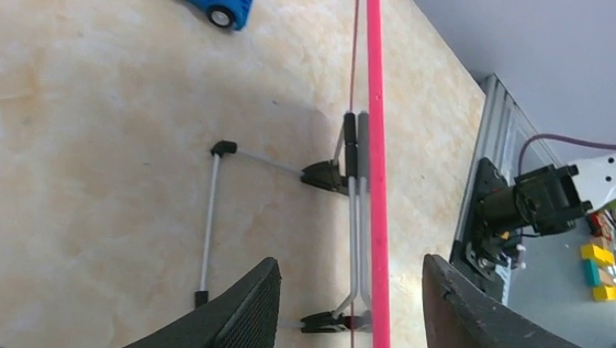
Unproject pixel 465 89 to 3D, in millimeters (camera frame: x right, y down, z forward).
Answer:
(263, -141, 781)

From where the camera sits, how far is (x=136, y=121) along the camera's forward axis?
395 millimetres

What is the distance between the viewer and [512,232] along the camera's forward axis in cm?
67.6

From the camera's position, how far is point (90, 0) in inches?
15.97

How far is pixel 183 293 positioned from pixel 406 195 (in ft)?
1.040

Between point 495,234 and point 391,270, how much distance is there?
21.9 cm

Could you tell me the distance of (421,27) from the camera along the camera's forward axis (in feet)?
2.450

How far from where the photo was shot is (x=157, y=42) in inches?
17.02

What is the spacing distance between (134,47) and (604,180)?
20.62 inches

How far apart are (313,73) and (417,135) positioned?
0.184 metres

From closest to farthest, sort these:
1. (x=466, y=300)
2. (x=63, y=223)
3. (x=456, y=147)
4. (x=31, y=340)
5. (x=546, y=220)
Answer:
(x=466, y=300) → (x=31, y=340) → (x=63, y=223) → (x=546, y=220) → (x=456, y=147)

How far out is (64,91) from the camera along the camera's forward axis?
36.8 cm

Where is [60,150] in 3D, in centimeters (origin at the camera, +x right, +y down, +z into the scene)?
(-17.3, -1.6, 35.2)

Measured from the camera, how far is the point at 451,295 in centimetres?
10.5

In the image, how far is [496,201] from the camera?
642mm

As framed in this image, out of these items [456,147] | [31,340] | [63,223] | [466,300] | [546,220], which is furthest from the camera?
[456,147]

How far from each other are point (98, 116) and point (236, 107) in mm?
128

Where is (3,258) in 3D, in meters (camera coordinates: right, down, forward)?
(-0.188, 0.053, 0.308)

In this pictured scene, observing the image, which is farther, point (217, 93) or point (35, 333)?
point (217, 93)

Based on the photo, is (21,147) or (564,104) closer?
(21,147)

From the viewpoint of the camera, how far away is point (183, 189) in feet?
1.314

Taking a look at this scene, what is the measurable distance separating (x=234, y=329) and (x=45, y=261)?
0.281m

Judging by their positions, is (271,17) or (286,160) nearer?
(286,160)
